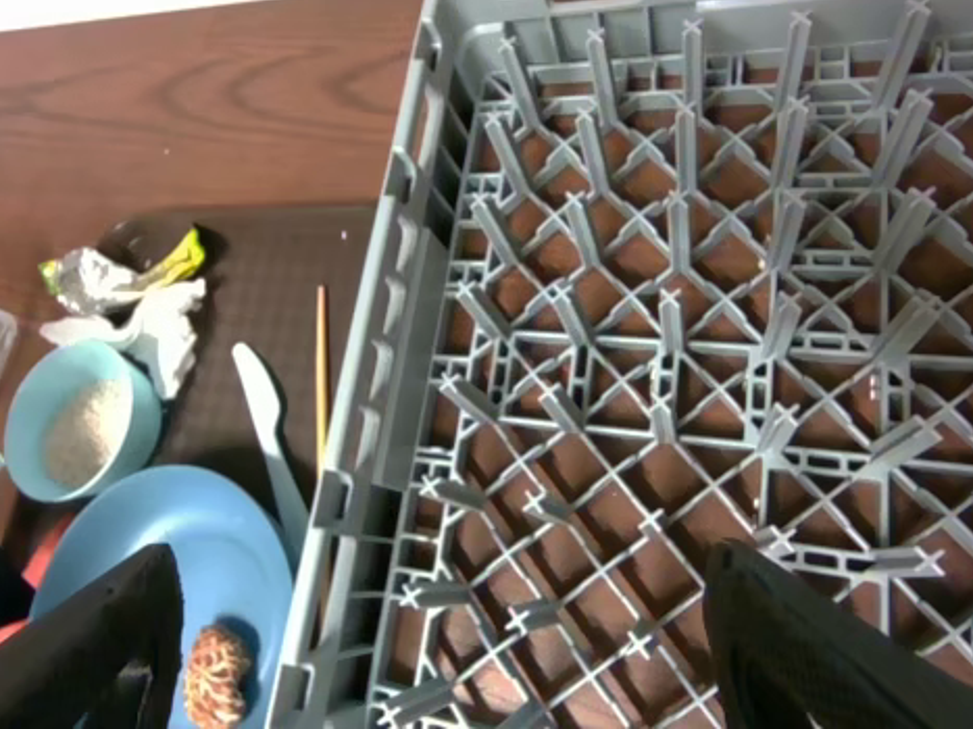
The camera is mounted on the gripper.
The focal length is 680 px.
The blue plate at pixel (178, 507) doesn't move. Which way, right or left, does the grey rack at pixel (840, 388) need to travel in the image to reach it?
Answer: left
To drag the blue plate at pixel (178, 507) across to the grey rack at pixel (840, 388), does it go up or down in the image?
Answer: up
